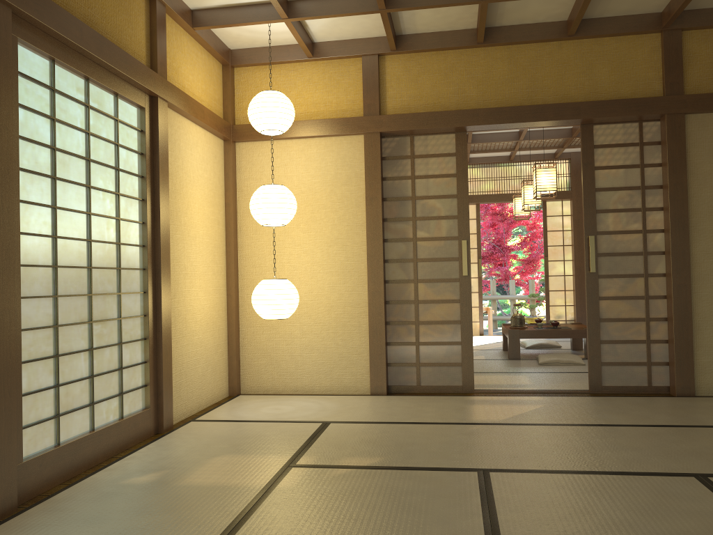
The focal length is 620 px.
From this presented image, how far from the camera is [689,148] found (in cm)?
491

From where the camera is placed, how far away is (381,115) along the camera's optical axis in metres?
5.23

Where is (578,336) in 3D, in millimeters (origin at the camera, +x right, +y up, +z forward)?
(2555, -798, 7115)

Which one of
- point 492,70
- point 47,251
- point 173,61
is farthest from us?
point 492,70

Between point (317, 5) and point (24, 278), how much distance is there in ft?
9.31

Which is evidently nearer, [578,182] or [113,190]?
[113,190]

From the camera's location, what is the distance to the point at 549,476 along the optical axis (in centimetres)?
296

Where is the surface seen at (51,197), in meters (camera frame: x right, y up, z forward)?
(-1.53, 0.35, 3.10)

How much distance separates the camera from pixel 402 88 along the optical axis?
5274mm

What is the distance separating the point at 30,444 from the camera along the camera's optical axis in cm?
290

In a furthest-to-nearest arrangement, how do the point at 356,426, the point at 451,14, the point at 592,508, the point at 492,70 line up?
the point at 492,70
the point at 451,14
the point at 356,426
the point at 592,508

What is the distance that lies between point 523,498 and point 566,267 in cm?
816

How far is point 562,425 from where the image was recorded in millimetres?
3973

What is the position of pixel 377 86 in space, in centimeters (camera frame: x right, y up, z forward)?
(18, 154, 526)

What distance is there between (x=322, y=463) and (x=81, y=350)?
143 cm

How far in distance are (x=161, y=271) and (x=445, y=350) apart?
8.16 ft

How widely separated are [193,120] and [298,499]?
10.2ft

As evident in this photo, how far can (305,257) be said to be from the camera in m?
5.38

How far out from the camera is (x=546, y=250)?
1033 centimetres

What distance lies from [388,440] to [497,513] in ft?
4.08

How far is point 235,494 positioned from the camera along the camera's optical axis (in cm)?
281

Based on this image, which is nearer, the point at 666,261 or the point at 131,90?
the point at 131,90

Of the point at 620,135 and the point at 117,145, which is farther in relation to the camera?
the point at 620,135
